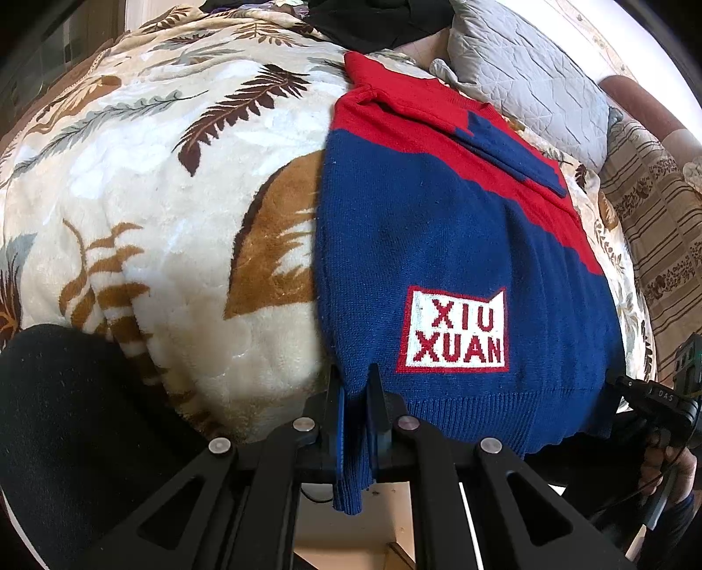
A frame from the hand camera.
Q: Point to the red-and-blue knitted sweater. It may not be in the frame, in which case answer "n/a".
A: [439, 228]
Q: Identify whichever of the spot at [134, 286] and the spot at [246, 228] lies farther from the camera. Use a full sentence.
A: Of the spot at [134, 286] and the spot at [246, 228], the one sitting further away is the spot at [246, 228].
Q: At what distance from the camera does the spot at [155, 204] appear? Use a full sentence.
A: The depth of the spot at [155, 204] is 4.4 inches.
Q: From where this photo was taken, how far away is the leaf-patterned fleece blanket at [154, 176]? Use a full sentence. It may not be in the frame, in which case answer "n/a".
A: The estimated depth of the leaf-patterned fleece blanket at [154, 176] from the camera is 4.6 inches.
